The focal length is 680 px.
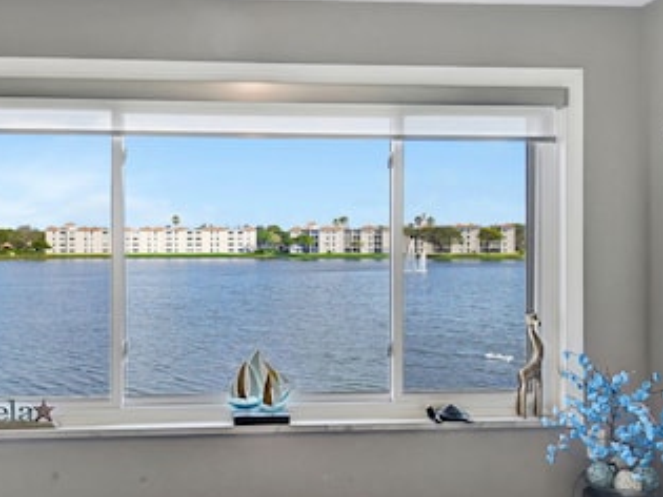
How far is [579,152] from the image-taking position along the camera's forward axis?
323cm

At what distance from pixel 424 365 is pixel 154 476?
1351 millimetres

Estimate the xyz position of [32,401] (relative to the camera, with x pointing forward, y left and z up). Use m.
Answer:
(3.05, 1.38, -0.70)

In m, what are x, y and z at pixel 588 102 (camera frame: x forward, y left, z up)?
(3.26, -1.19, 0.68)

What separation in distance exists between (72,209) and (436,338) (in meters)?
1.83

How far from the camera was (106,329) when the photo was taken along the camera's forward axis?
3092 mm

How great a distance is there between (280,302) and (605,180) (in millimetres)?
1621

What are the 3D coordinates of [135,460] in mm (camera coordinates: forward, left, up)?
(2960, 869, -935)

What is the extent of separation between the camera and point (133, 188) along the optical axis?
3.12 m

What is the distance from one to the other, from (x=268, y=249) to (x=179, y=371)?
28.0 inches

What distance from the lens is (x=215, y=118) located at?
3.07 metres

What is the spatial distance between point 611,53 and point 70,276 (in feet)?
8.94

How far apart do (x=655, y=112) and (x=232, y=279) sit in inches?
82.2

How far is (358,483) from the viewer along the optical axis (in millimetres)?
3099

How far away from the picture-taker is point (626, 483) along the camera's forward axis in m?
2.94

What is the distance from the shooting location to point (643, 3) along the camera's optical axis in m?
3.21

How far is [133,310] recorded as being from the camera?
10.3 ft

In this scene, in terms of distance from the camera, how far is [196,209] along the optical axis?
3.19 m
